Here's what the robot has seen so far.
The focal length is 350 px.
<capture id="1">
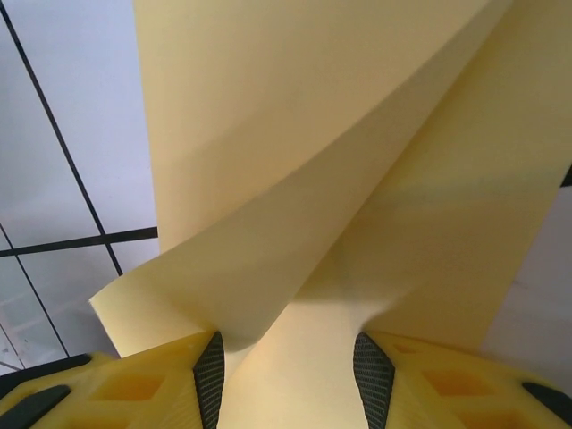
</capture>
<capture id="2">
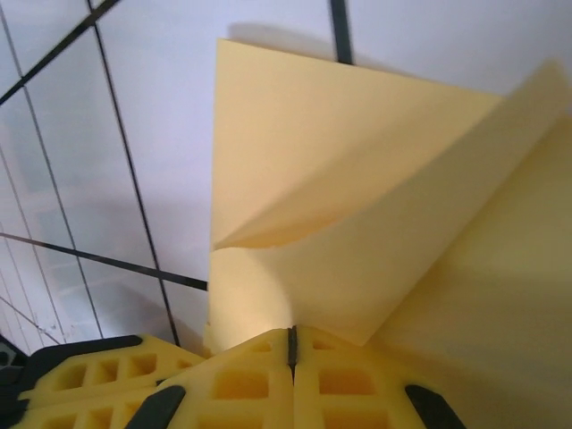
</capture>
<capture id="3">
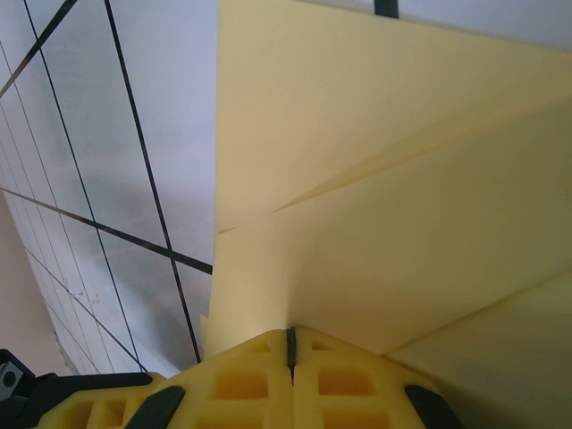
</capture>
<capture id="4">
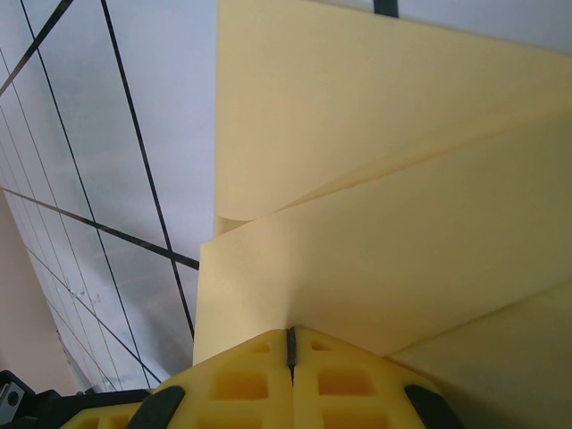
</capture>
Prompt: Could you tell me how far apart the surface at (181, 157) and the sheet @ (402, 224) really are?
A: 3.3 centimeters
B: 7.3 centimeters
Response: B: 7.3 centimeters

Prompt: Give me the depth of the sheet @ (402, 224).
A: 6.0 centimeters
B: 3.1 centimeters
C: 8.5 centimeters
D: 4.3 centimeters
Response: A: 6.0 centimeters

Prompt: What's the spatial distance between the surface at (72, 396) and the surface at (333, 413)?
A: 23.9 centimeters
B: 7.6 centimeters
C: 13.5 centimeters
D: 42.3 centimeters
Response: C: 13.5 centimeters

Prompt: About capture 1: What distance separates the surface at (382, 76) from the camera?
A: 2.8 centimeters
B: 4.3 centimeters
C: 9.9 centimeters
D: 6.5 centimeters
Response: D: 6.5 centimeters

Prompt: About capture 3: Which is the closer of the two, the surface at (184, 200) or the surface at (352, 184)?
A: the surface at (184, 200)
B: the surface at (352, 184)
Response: B: the surface at (352, 184)

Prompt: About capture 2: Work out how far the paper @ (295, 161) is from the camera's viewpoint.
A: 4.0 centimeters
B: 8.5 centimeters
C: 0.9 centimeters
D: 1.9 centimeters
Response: B: 8.5 centimeters

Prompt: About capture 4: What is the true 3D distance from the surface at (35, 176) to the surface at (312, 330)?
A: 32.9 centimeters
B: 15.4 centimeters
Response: A: 32.9 centimeters

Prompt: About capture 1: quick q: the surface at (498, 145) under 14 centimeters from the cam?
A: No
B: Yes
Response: B: Yes

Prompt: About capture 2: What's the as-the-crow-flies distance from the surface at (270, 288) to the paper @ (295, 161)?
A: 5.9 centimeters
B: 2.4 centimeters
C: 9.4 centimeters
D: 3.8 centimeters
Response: D: 3.8 centimeters

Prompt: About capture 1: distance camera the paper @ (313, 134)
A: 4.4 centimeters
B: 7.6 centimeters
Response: B: 7.6 centimeters

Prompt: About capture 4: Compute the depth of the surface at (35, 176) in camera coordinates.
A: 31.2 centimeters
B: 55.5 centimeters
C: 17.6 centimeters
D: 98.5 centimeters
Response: A: 31.2 centimeters

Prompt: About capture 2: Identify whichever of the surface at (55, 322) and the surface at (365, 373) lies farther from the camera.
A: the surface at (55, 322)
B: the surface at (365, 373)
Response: A: the surface at (55, 322)

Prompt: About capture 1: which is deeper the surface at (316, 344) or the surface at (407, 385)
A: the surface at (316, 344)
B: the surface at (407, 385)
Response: A: the surface at (316, 344)

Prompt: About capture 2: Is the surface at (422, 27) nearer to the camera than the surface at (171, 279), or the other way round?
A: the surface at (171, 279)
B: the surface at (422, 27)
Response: B: the surface at (422, 27)

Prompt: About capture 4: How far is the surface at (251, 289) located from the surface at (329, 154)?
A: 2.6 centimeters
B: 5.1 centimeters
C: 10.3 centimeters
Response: B: 5.1 centimeters

